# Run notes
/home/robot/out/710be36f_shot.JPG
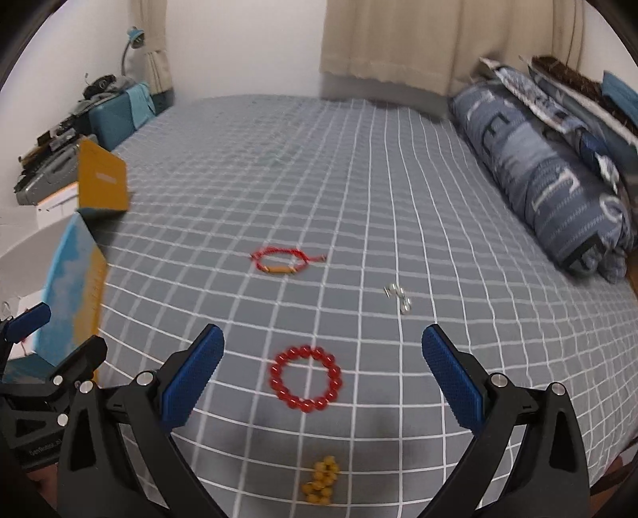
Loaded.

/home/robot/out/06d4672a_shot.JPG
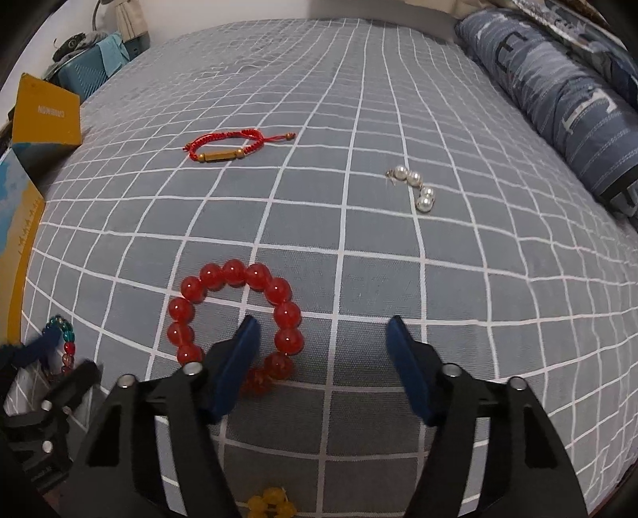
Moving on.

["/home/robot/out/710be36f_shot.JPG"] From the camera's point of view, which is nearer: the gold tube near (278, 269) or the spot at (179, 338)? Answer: The spot at (179, 338)
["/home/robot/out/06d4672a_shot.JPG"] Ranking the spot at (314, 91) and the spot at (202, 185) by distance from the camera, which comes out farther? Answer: The spot at (314, 91)
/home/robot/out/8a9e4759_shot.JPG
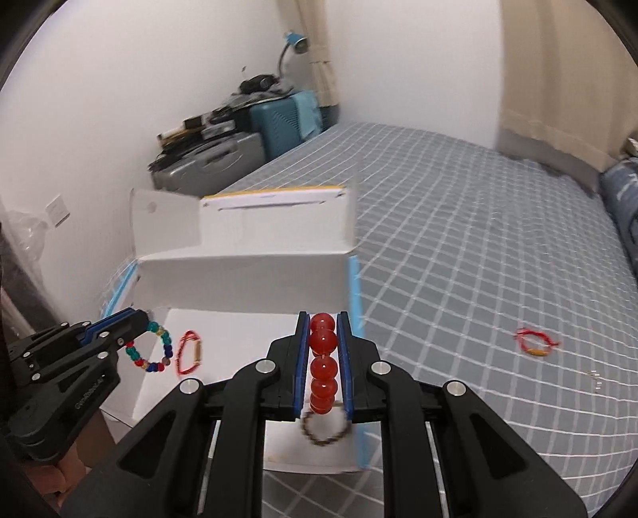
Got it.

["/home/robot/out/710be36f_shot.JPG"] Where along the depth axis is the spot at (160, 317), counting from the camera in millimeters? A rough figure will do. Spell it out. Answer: Two hundred fifty-five millimetres
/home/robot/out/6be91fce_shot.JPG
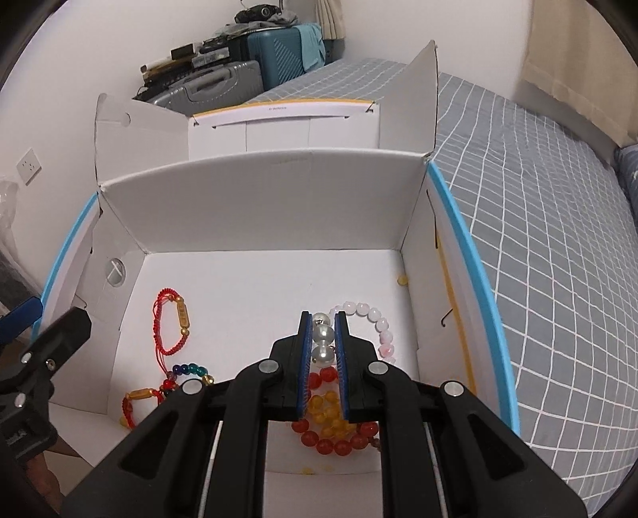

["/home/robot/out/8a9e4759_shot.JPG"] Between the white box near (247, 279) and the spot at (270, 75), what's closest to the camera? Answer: The white box near (247, 279)
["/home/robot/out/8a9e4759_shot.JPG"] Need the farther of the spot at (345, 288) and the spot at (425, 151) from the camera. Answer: The spot at (425, 151)
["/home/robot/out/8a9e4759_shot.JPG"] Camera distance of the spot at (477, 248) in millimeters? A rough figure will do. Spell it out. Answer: Four hundred seventy millimetres
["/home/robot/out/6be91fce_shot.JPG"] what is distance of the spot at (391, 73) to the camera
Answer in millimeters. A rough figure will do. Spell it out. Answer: Seven hundred fifty-one millimetres
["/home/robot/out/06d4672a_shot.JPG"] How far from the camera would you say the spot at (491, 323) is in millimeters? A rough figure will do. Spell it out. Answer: One hundred twenty-three millimetres
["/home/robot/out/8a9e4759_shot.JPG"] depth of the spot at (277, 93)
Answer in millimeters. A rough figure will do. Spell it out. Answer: Nine hundred thirty-one millimetres
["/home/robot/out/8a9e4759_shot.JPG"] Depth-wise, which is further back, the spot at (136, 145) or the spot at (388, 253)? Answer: The spot at (136, 145)
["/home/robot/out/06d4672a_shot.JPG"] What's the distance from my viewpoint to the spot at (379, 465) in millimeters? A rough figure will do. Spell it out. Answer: Eighty-six millimetres
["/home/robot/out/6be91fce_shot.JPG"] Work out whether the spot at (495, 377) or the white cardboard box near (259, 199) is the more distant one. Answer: The white cardboard box near (259, 199)
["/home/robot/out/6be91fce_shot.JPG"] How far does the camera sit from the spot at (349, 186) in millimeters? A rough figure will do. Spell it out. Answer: One hundred ninety-eight millimetres
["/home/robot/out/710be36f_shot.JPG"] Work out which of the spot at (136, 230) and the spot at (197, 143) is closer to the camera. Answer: The spot at (136, 230)
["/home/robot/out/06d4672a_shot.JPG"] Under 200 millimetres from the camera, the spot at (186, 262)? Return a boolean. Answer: True
